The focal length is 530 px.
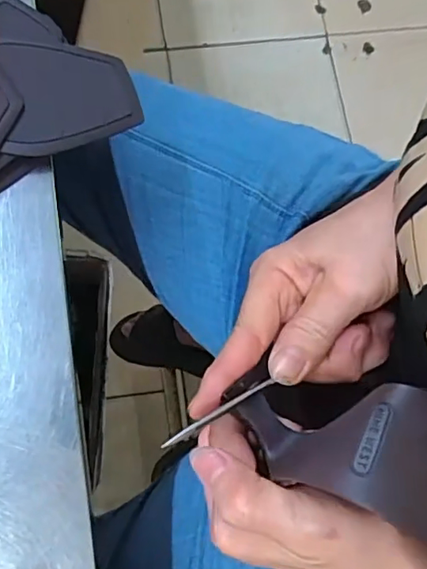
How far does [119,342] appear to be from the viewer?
0.800 m

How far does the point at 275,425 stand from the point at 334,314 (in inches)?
2.33

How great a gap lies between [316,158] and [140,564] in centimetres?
34.7

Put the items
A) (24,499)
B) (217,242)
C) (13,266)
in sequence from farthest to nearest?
(217,242) → (13,266) → (24,499)

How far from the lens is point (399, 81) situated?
1.418m

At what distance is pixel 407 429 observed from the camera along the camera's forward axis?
0.198m

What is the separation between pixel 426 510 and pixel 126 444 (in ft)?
3.144

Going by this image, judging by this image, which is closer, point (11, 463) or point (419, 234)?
point (419, 234)

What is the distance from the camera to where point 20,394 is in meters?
0.289

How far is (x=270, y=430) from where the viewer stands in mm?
255

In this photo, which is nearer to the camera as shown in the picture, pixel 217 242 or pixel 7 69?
pixel 7 69

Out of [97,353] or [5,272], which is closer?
[5,272]

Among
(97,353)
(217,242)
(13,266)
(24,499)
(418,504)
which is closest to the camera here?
(418,504)

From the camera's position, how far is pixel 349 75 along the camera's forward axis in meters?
1.411

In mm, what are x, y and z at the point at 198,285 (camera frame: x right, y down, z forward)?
(-14, 2, 440)

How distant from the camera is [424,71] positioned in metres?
1.429

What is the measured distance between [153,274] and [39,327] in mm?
170

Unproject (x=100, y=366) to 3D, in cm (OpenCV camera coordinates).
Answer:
(-18.4, 13.3, 84.6)

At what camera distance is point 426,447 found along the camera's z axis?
19.9 cm

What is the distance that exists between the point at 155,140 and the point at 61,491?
28.5cm

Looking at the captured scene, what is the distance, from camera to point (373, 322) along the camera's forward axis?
0.277 m

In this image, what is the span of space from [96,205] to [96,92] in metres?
0.137

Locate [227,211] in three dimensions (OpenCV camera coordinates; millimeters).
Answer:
(9, -56, 425)
